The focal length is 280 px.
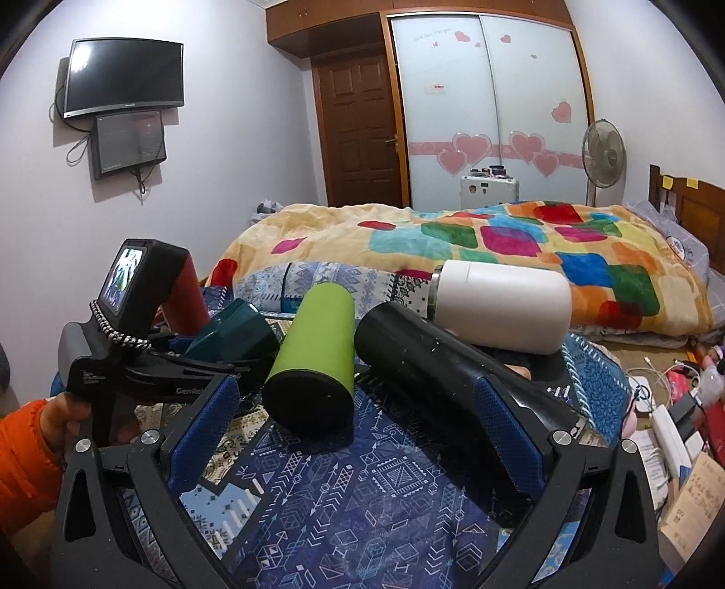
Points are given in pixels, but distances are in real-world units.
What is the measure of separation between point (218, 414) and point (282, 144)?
244.5cm

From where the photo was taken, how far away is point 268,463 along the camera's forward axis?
0.168 m

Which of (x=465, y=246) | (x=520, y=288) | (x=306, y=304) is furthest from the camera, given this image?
(x=465, y=246)

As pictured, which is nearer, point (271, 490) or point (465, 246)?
point (271, 490)

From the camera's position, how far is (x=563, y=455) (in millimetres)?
53

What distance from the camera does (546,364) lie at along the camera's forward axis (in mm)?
216

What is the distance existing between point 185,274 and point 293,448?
23.2cm

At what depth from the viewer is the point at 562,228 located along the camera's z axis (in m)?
0.668

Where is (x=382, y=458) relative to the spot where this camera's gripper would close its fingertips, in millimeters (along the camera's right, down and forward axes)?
(18, 70, 37)

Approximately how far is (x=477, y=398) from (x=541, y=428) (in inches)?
1.42

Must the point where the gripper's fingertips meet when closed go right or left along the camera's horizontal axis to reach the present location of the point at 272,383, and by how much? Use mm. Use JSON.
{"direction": "left", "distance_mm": 54}

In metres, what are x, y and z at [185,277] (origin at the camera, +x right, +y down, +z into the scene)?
(-0.198, -0.028, 0.286)

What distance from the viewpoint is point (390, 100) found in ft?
6.808

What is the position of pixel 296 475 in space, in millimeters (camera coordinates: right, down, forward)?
(-39, 116, 158)

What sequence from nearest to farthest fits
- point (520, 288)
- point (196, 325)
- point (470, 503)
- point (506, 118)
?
point (470, 503) < point (520, 288) < point (196, 325) < point (506, 118)

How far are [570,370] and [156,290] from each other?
0.342 metres

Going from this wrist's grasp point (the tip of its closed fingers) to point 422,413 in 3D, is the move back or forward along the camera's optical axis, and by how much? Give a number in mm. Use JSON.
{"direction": "forward", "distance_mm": 45}

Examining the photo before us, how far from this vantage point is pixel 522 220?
0.724 m

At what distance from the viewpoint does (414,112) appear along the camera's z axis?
163.4cm

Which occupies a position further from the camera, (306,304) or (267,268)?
(267,268)

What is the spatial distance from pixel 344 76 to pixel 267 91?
2.804 ft

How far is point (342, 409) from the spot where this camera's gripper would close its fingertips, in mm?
60

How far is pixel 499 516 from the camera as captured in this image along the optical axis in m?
0.112

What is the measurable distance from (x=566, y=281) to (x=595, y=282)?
426 mm

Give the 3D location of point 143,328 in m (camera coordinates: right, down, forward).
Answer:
(-0.136, 0.018, 0.143)

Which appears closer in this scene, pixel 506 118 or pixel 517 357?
pixel 517 357

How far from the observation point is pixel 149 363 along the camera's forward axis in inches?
5.89
